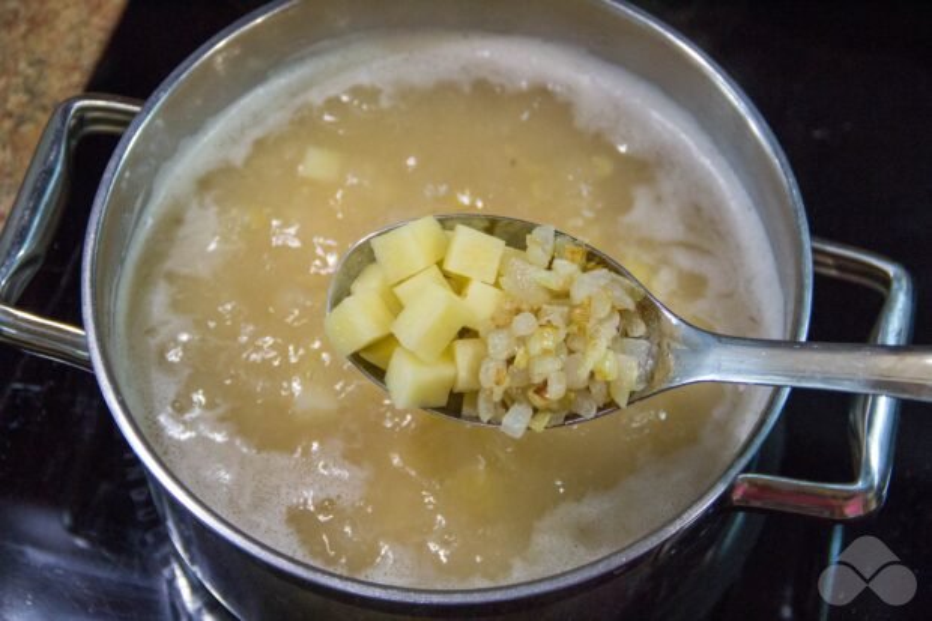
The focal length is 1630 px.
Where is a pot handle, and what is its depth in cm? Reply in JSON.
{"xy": [862, 412], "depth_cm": 42.2}
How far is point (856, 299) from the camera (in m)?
0.498
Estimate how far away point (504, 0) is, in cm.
49.1
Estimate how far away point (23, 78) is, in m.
0.566
